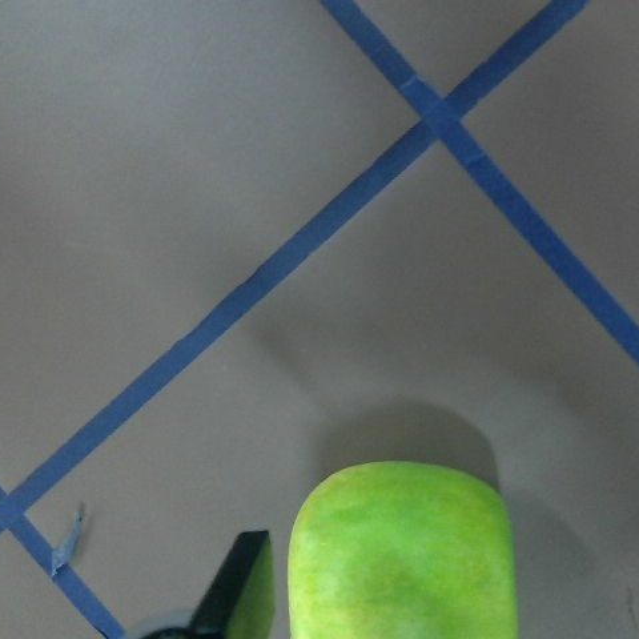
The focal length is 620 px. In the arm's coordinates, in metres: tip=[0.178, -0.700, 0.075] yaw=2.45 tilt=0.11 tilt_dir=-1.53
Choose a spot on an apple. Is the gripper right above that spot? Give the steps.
Apple: pixel (402, 555)
Going straight down, the gripper lands at: (457, 486)
Gap right in the picture ~ -0.017 m
Gap up in the picture ~ -0.018 m
Picture right, in the arm's axes = (cos(yaw), sin(yaw)) = (cos(2.45), sin(2.45)) = (-0.770, 0.638)
Picture up, in the arm's axes = (-sin(yaw), cos(yaw)) = (-0.638, -0.770)
Move = gap right * picture right + gap up * picture up = -0.017 * (-0.770, 0.638) + (-0.018) * (-0.638, -0.770) = (0.025, 0.003) m
New position = tip + move = (0.178, -0.700) + (0.025, 0.003) = (0.203, -0.697) m
Distance to move = sqrt(0.025**2 + 0.003**2) = 0.025 m
Lined up (within 0.02 m)? 0.025 >= 0.02, so no
